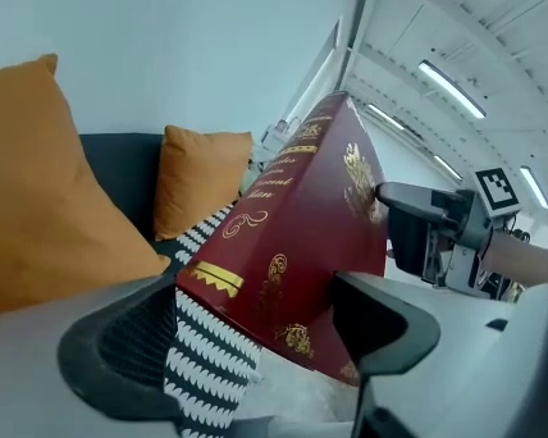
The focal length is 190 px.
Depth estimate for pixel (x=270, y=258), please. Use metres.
Approximately 0.075 metres

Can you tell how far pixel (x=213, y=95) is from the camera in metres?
Approximately 0.674 metres

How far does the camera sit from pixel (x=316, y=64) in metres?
Approximately 2.445 metres

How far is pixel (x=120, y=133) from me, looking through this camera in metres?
Approximately 0.402 metres

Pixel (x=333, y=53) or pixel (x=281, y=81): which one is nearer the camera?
Pixel (x=281, y=81)

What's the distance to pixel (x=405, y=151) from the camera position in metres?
Approximately 4.478 metres

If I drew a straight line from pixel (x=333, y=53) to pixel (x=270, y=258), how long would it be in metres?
Approximately 3.960 metres

